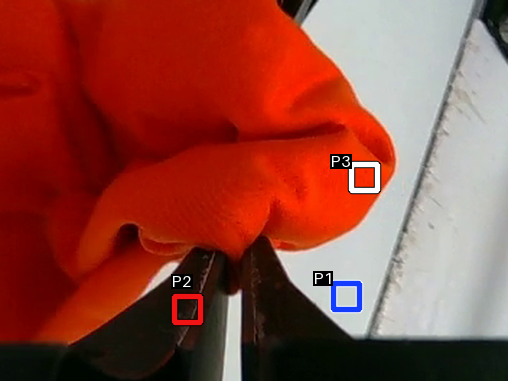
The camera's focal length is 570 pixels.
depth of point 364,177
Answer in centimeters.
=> 14.5 centimetres
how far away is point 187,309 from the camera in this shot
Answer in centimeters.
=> 9.6 centimetres
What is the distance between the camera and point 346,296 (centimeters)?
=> 42.9 centimetres
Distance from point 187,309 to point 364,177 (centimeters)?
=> 6.7 centimetres
